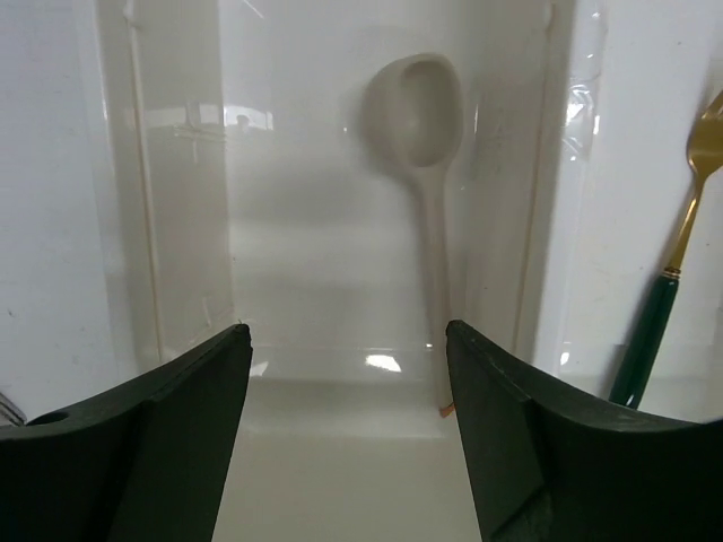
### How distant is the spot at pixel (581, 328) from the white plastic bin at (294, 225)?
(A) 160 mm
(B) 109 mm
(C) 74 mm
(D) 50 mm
(A) 160 mm

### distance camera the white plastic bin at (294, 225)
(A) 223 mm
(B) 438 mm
(A) 223 mm

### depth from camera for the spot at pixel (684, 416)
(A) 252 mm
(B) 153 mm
(A) 252 mm

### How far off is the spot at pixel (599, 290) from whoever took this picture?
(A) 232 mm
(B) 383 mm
(A) 232 mm

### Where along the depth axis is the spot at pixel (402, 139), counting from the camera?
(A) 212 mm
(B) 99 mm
(A) 212 mm

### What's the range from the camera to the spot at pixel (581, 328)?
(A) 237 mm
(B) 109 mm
(A) 237 mm

